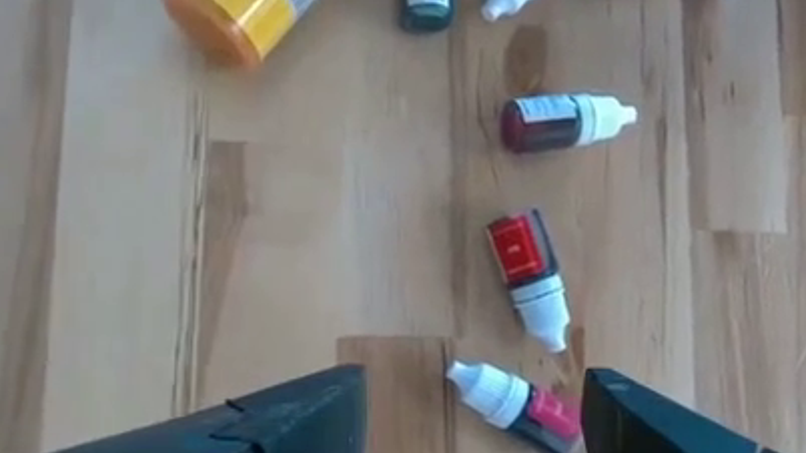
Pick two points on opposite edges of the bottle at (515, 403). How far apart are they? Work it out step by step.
True size ≈ 1.7 cm
Opposite edges: (502, 428), (528, 382)
Size in pixels = sqrt((528 - 502)^2 + (428 - 382)^2) = 53 px
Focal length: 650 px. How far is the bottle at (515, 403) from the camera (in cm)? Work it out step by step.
Distance = focal length * true size / size in pixels = 650 * 1.7 / 53 = 20.8 cm
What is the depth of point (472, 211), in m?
0.23
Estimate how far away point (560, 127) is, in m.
0.22
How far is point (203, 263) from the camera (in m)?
0.21
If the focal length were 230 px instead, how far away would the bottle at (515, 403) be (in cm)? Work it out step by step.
Distance = focal length * true size / size in pixels = 230 * 1.7 / 53 = 7.4 cm
